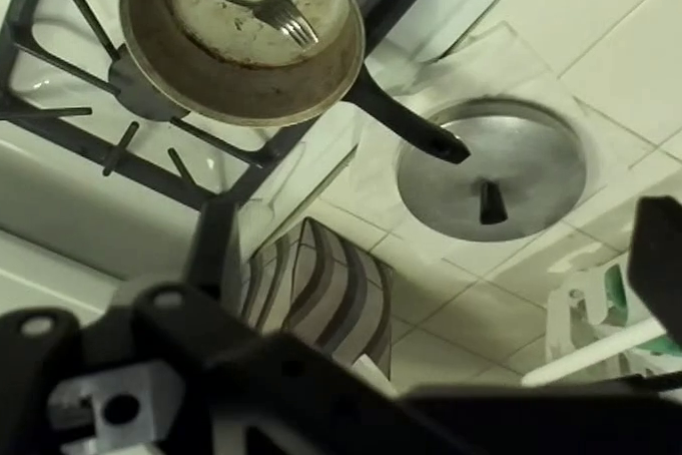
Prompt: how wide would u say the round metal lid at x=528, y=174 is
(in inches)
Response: The round metal lid at x=528, y=174: about 6.1 inches.

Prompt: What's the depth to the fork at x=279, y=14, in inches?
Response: Depth: 20.6 inches.

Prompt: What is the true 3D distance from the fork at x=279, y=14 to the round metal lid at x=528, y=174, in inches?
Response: approx 9.7 inches

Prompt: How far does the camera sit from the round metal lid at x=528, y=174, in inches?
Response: Approximately 23.6 inches.

